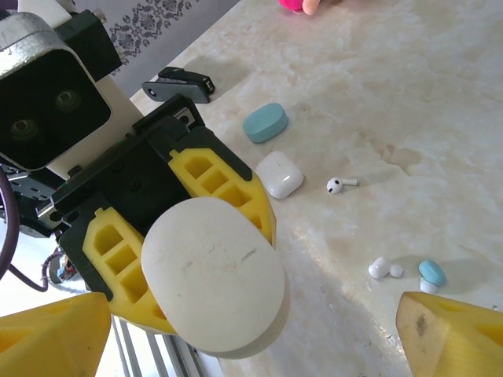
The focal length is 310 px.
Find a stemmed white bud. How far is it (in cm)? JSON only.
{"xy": [340, 184], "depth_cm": 32.1}
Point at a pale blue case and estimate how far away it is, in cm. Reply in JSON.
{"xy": [264, 124], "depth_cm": 39.9}
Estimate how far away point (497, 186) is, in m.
0.268
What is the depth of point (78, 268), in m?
0.122
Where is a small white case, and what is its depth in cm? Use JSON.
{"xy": [280, 174], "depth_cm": 35.2}
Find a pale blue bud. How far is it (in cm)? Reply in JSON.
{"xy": [430, 272], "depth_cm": 24.8}
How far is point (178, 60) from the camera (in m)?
0.639
